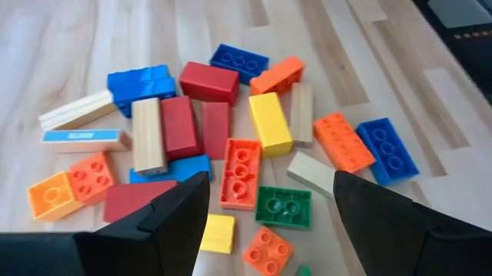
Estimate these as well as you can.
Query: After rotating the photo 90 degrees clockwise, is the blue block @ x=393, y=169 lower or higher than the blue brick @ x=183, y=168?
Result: lower
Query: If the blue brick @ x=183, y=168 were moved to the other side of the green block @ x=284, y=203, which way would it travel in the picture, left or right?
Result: right
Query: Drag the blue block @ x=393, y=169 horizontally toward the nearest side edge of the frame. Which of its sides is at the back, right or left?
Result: left
